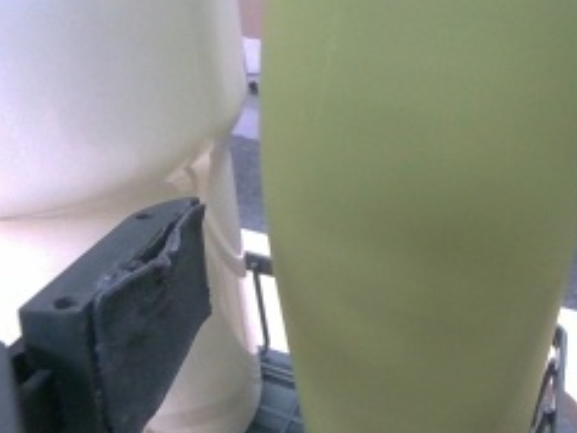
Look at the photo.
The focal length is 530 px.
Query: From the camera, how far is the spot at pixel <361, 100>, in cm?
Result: ~8.4 centimeters.
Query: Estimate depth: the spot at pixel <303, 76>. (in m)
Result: ~0.089 meters.
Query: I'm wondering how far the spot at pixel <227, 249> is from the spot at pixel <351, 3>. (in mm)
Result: ~112 millimeters.
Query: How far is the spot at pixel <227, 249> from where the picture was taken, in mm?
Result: ~178 millimeters.
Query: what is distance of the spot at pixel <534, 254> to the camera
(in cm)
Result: ~9.2 centimeters.
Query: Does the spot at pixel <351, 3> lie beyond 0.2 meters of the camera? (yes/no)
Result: No.
